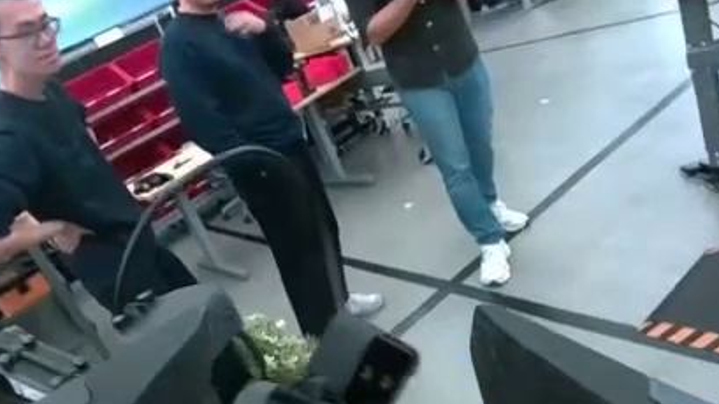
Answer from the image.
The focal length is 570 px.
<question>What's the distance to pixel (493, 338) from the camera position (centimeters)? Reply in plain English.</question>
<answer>The camera is 10cm from pixel (493, 338).</answer>
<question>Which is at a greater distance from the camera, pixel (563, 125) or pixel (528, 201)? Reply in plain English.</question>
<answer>That would be pixel (563, 125).</answer>
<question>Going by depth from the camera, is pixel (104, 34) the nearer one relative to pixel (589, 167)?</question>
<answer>No.</answer>
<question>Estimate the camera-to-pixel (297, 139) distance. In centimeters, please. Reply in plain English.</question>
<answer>Roughly 189cm from the viewpoint.</answer>
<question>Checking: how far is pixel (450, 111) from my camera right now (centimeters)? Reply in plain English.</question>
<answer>I'd say 221cm.</answer>
